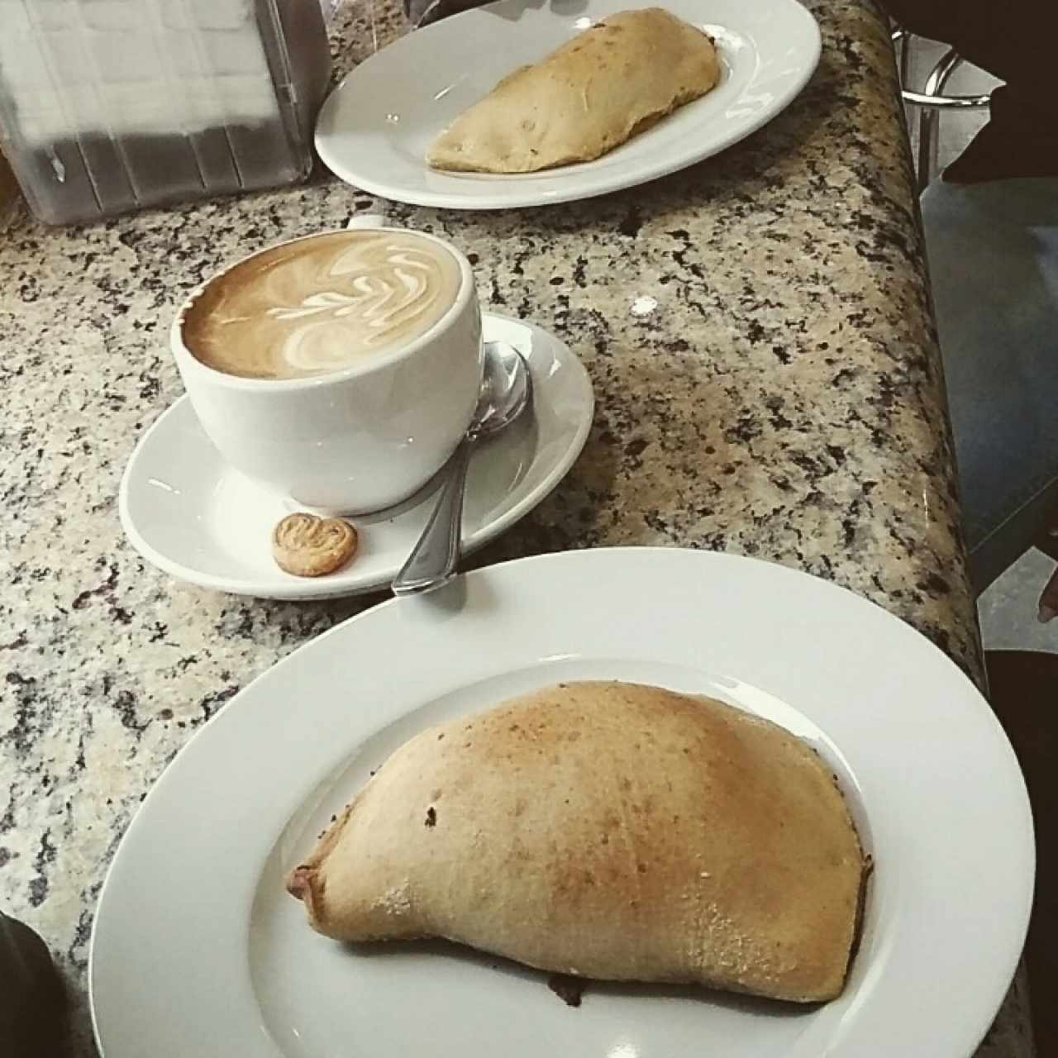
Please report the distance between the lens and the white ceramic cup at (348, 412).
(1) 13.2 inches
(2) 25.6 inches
(2) 25.6 inches
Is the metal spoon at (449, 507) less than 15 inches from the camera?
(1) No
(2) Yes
(1) No
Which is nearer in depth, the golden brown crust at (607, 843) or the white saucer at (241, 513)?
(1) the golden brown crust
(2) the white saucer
(1) the golden brown crust
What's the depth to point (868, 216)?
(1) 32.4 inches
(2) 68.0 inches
(1) 32.4 inches
